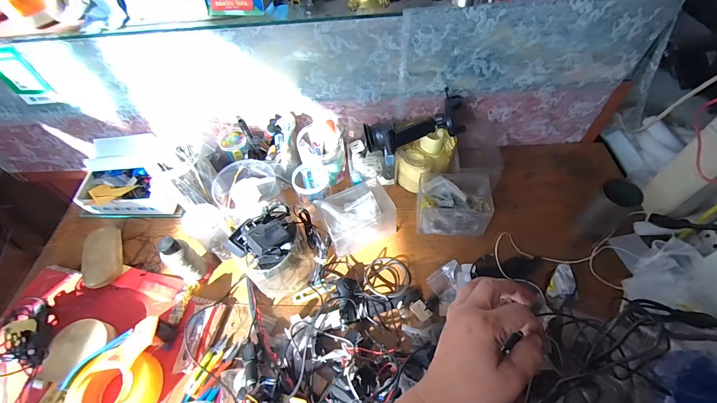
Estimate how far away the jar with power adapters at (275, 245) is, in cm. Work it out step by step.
Endpoints: (250, 218), (296, 292)
Physical size: about 15.7 cm
Apparent size = sqrt((296 - 250)^2 + (292 - 218)^2) = 87 px
Focal length: about 320 px
Distance from the camera = focal length * physical size / apparent size = 320 * 15.7 / 87 = 57.7 cm
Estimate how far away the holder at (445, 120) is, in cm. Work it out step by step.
Endpoints: (365, 144), (464, 99)
Physical size: about 22.3 cm
Apparent size = sqrt((464 - 365)^2 + (144 - 99)^2) = 109 px
Distance from the camera = focal length * physical size / apparent size = 320 * 22.3 / 109 = 65.5 cm
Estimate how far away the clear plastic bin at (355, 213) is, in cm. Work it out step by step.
Endpoints: (327, 231), (393, 201)
Physical size: about 14.7 cm
Apparent size = sqrt((393 - 327)^2 + (231 - 201)^2) = 72 px
Distance from the camera = focal length * physical size / apparent size = 320 * 14.7 / 72 = 65.3 cm
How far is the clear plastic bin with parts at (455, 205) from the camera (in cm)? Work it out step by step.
Endpoints: (416, 205), (494, 206)
Physical size: about 15.8 cm
Apparent size = sqrt((494 - 416)^2 + (206 - 205)^2) = 78 px
Distance from the camera = focal length * physical size / apparent size = 320 * 15.8 / 78 = 64.8 cm
